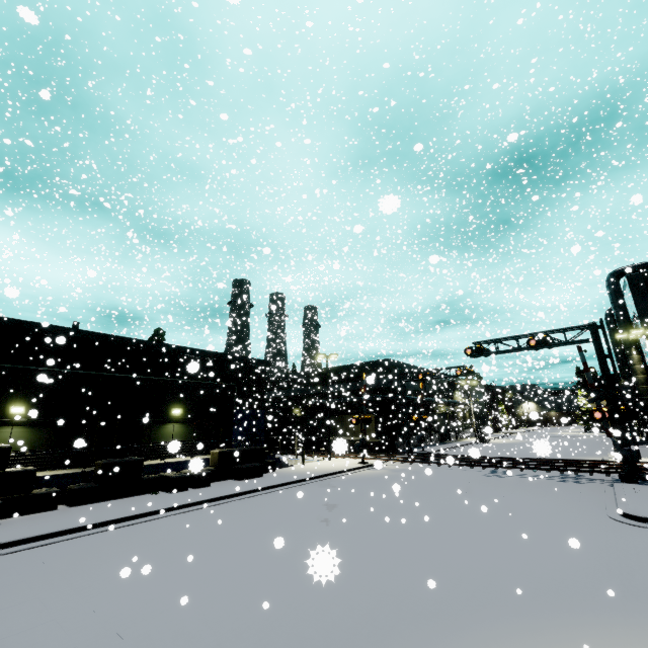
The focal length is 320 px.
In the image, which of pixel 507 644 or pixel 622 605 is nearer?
pixel 507 644

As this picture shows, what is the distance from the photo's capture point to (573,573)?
801 centimetres

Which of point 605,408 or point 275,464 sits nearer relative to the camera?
point 605,408

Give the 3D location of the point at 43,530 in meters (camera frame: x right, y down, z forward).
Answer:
(-10.01, 7.34, 11.54)

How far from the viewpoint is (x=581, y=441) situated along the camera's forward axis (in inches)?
1892

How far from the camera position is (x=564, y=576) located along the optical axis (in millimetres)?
7867

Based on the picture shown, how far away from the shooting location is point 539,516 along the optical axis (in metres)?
12.6

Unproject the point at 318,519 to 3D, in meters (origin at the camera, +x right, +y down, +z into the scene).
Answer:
(-0.22, 7.79, 12.88)

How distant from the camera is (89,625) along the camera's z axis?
6.37 metres

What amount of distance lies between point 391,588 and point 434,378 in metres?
29.7

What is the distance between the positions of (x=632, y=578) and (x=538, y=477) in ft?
49.7

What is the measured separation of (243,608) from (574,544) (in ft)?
21.4

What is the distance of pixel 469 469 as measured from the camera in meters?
24.2

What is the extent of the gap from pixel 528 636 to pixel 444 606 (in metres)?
1.50

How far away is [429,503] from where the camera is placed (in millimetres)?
14969

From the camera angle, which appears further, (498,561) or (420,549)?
(420,549)

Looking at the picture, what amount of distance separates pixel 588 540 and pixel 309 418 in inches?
1300

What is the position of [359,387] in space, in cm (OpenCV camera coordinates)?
(475, 837, 4284)

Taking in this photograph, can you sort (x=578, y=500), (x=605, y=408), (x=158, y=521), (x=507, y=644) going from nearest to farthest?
1. (x=507, y=644)
2. (x=158, y=521)
3. (x=578, y=500)
4. (x=605, y=408)

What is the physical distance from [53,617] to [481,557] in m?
10.3

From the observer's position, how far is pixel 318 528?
39.0 ft

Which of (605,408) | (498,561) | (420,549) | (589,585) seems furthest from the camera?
(605,408)

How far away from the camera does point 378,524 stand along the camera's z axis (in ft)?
39.7
